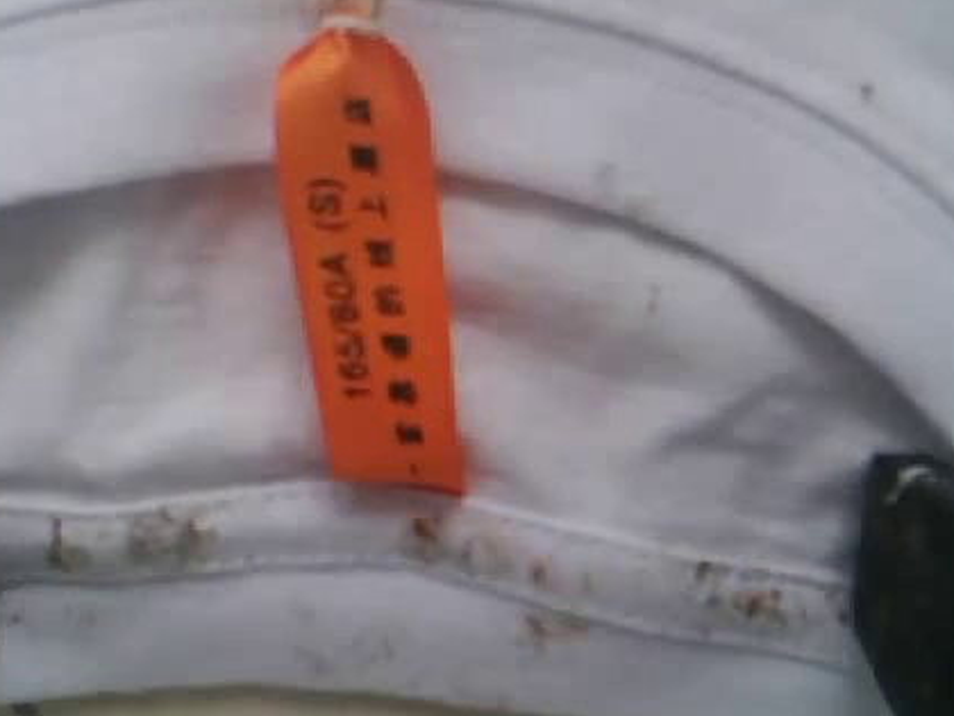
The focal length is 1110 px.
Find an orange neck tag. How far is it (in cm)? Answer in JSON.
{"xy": [353, 123], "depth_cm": 10.7}
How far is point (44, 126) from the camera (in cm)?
11.1
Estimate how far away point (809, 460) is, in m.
0.12
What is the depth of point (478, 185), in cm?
11.5
